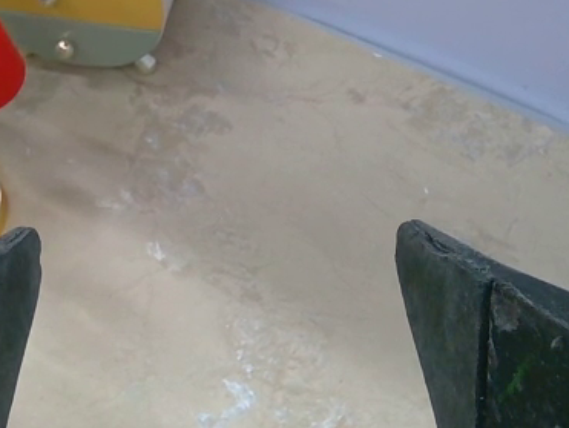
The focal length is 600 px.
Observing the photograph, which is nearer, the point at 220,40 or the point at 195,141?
the point at 195,141

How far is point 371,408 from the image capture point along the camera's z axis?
1.804 ft

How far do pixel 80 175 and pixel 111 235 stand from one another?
0.082 meters

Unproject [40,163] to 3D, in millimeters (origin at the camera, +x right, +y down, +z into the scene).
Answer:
(-268, -55, 637)

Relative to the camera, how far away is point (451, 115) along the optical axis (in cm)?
69.1

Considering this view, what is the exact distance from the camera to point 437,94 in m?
0.704

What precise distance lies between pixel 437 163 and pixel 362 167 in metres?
0.081

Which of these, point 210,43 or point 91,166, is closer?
point 91,166

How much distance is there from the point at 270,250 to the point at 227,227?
0.050 meters

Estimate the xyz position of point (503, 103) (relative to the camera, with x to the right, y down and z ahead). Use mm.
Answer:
(247, -126, 702)

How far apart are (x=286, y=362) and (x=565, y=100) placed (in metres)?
0.424

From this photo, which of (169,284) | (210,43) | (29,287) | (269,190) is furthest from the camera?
(210,43)

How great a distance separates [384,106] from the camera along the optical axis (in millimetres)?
692

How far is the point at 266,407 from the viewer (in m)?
0.544

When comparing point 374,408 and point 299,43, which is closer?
point 374,408

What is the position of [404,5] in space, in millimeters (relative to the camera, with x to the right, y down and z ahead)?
(136, -238, 687)

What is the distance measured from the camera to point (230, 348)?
564 mm

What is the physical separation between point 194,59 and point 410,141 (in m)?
0.270

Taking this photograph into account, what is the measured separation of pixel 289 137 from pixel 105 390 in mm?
321

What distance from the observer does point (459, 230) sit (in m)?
0.630

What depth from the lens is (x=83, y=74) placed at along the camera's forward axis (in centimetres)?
69.2

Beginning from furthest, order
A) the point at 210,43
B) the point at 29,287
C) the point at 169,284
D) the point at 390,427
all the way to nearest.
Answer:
1. the point at 210,43
2. the point at 169,284
3. the point at 390,427
4. the point at 29,287

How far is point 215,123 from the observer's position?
2.202ft
